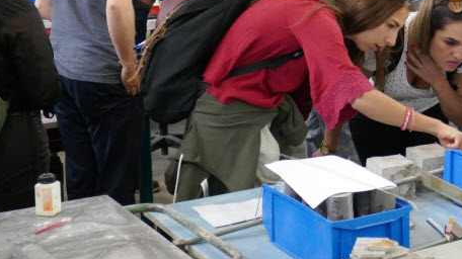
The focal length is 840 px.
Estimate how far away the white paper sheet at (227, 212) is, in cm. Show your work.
Opposite edges: (193, 209), (261, 199)
True size ≈ 15.2 cm
Size in pixels = √((261 − 193)² + (209 − 199)²) = 69 px
Distance = focal length × true size / size in pixels = 840 × 15.2 / 69 = 185.0 cm
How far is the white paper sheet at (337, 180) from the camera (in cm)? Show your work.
Opposite edges: (266, 165), (395, 187)
True size ≈ 25.7 cm
Size in pixels = √((395 − 266)² + (187 − 165)²) = 131 px
Distance = focal length × true size / size in pixels = 840 × 25.7 / 131 = 164.8 cm
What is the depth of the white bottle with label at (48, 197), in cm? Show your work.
Opposite edges: (48, 172), (48, 217)
True size ≈ 8.8 cm
Size in pixels = 217 − 172 = 45 px
Distance = focal length × true size / size in pixels = 840 × 8.8 / 45 = 164.3 cm
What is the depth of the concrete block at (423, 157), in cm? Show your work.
Opposite edges: (405, 154), (446, 149)
True size ≈ 10.3 cm
Size in pixels = √((446 − 405)² + (154 − 149)²) = 41 px
Distance = focal length × true size / size in pixels = 840 × 10.3 / 41 = 211.0 cm
